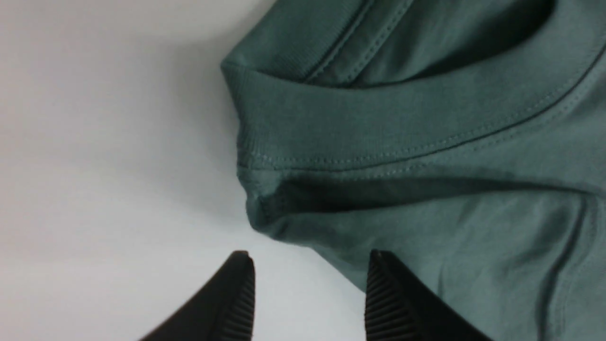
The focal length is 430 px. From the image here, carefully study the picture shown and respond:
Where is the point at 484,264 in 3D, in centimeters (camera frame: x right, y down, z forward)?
(6.4, 3.2, 15.2)

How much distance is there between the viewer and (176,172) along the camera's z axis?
12.5 centimetres

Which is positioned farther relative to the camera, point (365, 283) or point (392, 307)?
point (365, 283)

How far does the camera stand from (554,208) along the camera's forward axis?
148 mm

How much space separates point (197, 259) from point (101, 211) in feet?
0.105

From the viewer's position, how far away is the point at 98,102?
0.378ft

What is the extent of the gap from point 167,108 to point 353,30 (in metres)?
0.056

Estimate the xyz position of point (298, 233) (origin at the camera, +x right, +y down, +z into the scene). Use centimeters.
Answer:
(-0.2, 1.8, 13.1)

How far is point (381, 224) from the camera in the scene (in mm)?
136

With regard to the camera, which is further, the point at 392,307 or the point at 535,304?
the point at 535,304

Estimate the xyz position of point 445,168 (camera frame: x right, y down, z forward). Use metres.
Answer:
(0.045, -0.002, 0.137)

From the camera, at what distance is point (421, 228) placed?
0.139 m

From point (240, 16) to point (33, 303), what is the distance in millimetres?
108

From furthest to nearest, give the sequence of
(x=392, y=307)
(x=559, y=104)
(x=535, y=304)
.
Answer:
(x=535, y=304) → (x=559, y=104) → (x=392, y=307)

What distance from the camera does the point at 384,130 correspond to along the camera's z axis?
0.128 metres

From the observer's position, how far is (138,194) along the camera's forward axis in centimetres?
12.6

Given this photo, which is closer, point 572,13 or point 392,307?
point 392,307

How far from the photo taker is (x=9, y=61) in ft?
0.357

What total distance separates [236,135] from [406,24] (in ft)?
0.187

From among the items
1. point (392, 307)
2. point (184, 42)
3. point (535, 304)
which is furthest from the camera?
point (535, 304)

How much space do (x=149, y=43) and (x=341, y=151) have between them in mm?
60

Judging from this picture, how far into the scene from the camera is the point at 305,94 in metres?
0.118

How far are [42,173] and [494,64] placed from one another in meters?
0.133
